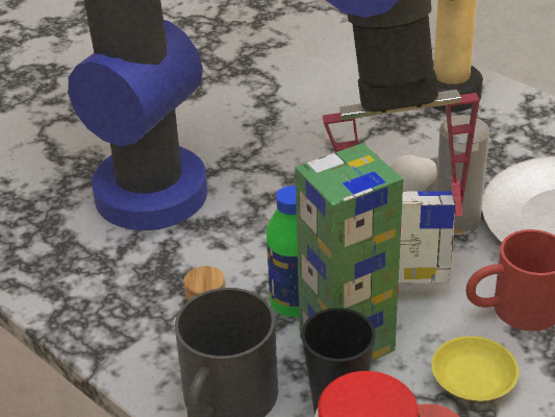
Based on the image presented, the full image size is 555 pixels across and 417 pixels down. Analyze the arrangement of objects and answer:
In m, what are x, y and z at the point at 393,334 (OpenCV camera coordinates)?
(0.113, 0.123, 1.021)

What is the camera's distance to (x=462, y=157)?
1025 mm

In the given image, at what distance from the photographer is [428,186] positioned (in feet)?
4.007

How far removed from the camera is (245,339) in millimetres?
1016

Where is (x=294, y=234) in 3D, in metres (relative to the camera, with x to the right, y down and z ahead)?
(0.016, 0.025, 1.019)

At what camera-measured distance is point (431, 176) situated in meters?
1.214

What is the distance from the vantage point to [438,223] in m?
1.044

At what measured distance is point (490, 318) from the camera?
1069 millimetres

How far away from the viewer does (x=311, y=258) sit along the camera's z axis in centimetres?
95.9

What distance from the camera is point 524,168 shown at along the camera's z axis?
1.243m

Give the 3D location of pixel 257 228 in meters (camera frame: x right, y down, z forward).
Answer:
(-0.023, 0.023, 1.196)

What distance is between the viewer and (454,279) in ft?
3.664
